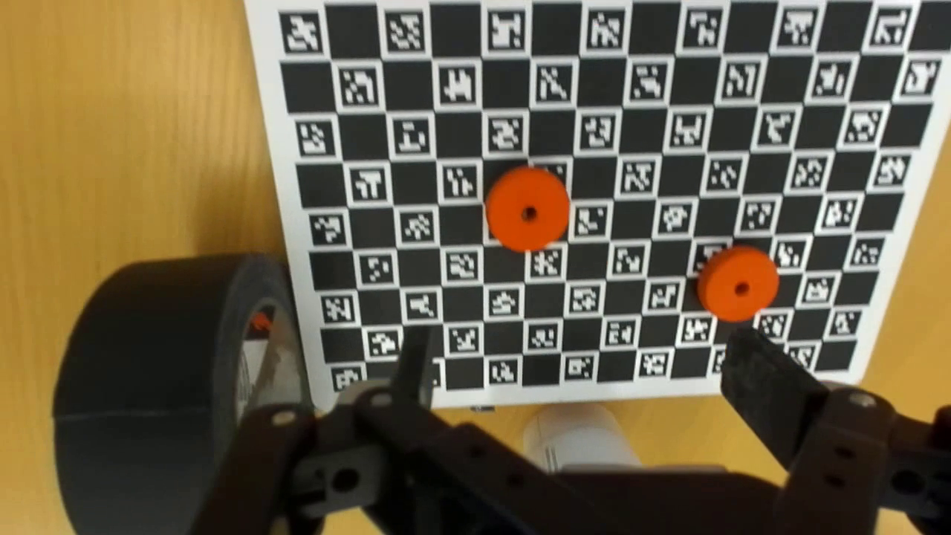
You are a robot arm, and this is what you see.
Question: What's the distance between the checkered board @ [734, 121] and the orange disc @ [526, 201]?
Answer: 97 mm.

Question: I'm curious how wide the orange disc @ [526, 201] is.
Answer: 36 mm.

Question: How far back from the lens is the orange disc @ [526, 201]?
Answer: 235 mm.

Question: How far into the scene is the checkered board @ [734, 121], counting from the camera?
Answer: 237 mm.

